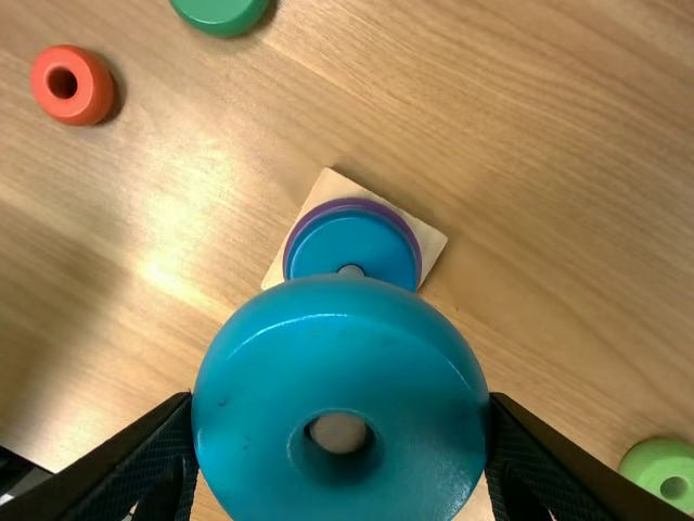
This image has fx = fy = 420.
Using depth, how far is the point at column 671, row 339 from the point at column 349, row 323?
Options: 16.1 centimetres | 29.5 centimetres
29.5 centimetres

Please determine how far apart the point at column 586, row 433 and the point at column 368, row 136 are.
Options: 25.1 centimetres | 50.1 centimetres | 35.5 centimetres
25.1 centimetres

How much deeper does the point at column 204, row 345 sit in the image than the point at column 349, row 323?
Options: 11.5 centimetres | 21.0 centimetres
21.0 centimetres

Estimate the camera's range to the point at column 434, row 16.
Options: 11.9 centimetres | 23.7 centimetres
23.7 centimetres

